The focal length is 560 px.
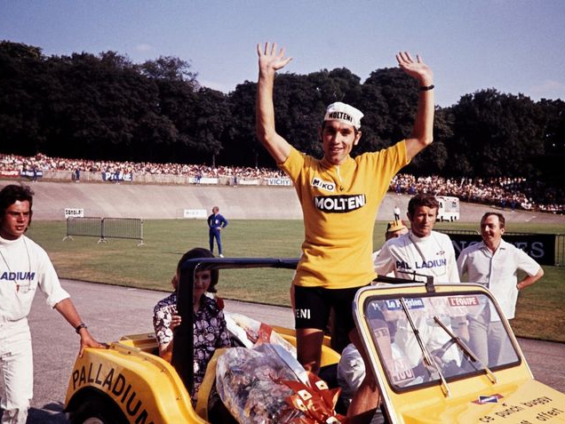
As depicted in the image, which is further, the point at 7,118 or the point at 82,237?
the point at 7,118

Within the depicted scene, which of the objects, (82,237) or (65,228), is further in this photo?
(65,228)

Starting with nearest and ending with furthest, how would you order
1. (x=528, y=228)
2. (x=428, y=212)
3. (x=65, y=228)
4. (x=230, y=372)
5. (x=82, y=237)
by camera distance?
(x=230, y=372), (x=428, y=212), (x=82, y=237), (x=65, y=228), (x=528, y=228)

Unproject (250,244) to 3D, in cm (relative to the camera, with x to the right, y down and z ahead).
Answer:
(-142, 141, 2483)

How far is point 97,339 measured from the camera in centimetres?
785

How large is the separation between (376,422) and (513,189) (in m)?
80.8

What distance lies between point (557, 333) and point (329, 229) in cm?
717

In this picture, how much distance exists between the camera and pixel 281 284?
45.4 ft

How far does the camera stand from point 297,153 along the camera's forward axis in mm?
3290

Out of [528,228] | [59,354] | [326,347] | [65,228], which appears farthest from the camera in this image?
[528,228]

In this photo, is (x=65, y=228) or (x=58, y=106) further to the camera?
(x=58, y=106)

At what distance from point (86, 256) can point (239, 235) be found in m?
12.3

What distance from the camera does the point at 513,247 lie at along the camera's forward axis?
6.43m

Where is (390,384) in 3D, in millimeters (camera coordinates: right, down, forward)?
(489, 780, 2539)

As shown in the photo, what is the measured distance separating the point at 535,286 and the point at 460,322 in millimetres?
12542

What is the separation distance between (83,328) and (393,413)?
8.00ft

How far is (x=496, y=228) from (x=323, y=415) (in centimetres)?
442

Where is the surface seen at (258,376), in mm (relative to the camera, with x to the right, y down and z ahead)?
(-117, 823, 2824)

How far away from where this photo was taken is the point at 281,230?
35.0m

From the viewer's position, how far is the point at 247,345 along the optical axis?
4.06 meters

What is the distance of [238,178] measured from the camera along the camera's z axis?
214ft

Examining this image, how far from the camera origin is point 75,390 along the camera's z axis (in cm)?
379

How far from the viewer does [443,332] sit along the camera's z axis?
2880 mm
